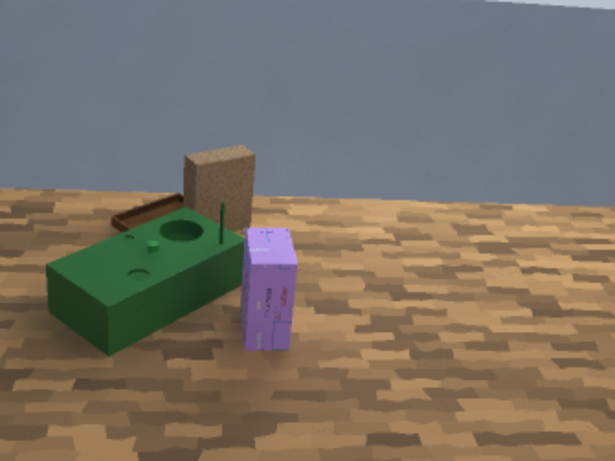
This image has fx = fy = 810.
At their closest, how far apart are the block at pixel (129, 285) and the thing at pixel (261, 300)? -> 1.3 inches
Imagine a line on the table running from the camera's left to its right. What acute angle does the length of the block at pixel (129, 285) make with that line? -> 50°
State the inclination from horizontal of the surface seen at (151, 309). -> 90°
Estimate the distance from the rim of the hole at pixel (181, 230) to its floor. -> 0.7 inches
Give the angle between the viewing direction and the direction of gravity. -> 60°
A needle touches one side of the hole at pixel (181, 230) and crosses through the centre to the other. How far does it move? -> 1.9 inches
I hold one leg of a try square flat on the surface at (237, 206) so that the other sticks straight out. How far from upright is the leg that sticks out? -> 90°
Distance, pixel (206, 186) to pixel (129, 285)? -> 7.9 inches
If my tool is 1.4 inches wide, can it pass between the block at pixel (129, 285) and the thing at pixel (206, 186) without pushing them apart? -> no
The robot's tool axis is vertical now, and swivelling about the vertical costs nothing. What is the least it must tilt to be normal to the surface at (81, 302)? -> 89°
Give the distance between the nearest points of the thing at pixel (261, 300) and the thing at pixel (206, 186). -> 5.9 inches
